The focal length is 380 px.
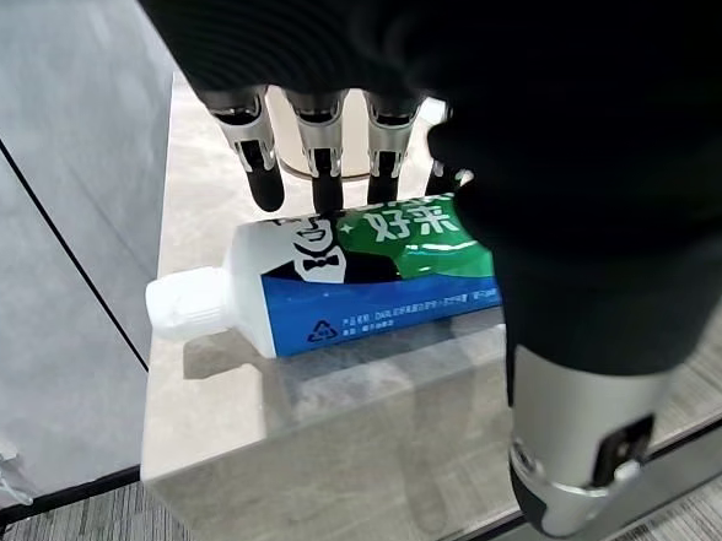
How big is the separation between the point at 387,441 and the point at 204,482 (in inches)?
2.88

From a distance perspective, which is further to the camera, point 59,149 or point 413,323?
point 59,149

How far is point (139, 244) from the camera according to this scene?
583 millimetres

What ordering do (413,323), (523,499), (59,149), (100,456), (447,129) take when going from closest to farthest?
1. (447,129)
2. (523,499)
3. (413,323)
4. (59,149)
5. (100,456)

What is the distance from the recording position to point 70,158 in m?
0.500

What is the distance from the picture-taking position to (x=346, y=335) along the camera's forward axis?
0.145 meters

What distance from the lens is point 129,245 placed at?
579mm

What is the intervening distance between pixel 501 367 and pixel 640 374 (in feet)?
0.344

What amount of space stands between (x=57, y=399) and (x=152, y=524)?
31.5 centimetres

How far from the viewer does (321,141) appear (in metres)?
0.172

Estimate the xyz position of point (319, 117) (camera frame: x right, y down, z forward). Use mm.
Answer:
(-16, -62, 158)

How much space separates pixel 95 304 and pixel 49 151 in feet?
0.782

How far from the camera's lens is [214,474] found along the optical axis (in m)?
0.135

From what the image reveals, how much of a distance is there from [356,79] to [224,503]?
0.514 feet

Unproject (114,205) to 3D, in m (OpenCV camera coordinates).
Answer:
(-0.336, -0.088, 0.544)

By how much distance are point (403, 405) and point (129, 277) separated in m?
0.589

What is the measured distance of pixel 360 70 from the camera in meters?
0.074

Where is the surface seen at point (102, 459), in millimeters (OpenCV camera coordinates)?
(-539, 396, 806)

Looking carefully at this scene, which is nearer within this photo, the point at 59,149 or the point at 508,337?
the point at 508,337

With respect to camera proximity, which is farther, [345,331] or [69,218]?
[69,218]

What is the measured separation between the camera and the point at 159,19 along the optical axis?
75 mm

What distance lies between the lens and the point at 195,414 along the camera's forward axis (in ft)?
0.468

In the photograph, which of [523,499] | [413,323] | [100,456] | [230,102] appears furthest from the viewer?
[100,456]
